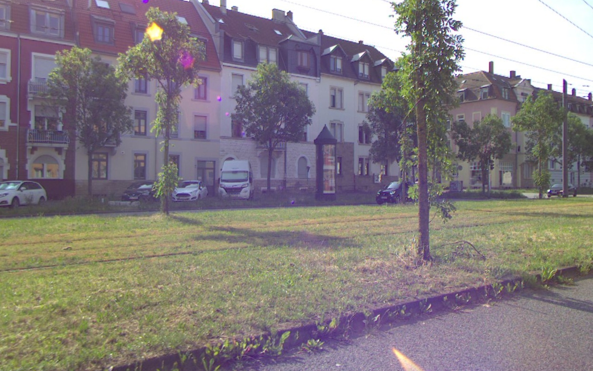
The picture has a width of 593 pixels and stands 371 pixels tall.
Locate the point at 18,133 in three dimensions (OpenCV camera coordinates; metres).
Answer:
(-19.23, -3.41, 30.96)

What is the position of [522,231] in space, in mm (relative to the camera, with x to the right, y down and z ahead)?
(4806, 942, 10268)

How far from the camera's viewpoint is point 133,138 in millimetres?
35959

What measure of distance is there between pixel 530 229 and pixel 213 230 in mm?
7156

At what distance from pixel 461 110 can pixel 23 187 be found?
62.3 m

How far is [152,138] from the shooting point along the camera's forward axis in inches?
1454

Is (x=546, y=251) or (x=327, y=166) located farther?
(x=327, y=166)

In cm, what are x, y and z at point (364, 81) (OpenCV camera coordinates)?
(742, -1106, 5150)

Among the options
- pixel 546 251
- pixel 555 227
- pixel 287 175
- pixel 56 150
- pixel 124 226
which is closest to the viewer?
pixel 546 251

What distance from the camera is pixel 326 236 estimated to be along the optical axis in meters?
10.0

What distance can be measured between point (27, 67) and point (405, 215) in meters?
28.8

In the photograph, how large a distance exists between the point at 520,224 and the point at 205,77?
106 feet

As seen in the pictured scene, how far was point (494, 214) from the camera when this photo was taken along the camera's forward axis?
15.6 m

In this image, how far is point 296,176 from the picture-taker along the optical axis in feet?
150

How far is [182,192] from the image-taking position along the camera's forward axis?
91.1 ft

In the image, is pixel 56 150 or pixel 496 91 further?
pixel 496 91

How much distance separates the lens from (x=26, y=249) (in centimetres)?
829

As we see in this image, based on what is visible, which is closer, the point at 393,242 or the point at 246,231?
the point at 393,242

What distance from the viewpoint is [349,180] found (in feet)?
164

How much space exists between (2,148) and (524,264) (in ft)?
109

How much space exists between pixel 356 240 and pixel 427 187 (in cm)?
203

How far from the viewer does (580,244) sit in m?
8.52

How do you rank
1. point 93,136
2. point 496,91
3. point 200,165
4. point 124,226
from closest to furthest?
point 124,226
point 93,136
point 200,165
point 496,91
